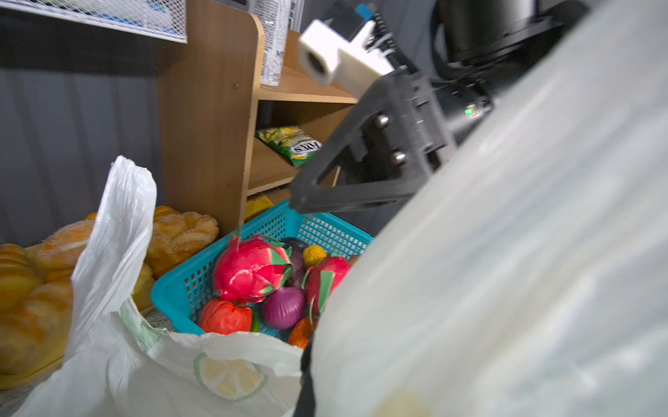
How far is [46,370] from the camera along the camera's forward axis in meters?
0.283

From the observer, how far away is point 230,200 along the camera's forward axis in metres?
0.433

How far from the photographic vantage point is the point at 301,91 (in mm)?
434

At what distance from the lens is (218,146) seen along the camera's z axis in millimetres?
411

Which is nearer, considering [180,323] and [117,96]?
[180,323]

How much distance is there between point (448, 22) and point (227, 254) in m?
0.347

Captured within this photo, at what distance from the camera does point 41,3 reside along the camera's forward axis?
0.739ft

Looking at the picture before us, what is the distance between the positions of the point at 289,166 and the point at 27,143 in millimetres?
398

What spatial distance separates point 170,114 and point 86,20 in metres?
0.214

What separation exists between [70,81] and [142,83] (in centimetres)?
10.1

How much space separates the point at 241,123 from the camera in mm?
366

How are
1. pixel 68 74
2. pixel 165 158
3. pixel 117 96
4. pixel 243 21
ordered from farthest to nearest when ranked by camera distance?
pixel 165 158 > pixel 117 96 > pixel 68 74 > pixel 243 21

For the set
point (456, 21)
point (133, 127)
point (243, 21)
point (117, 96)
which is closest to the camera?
point (456, 21)

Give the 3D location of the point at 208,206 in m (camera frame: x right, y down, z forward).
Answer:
(-0.243, -0.004, 0.476)

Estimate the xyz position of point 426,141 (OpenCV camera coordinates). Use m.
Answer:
(0.049, -0.033, 0.136)

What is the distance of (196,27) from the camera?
362 millimetres

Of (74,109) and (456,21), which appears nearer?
(456,21)

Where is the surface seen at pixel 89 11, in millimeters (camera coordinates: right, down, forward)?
(-258, -194, 258)

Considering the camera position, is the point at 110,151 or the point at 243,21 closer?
the point at 243,21

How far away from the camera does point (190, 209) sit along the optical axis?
518 mm

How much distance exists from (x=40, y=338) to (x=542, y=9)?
1.868 feet

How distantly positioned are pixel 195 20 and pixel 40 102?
24.1 centimetres

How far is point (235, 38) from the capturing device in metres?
0.328
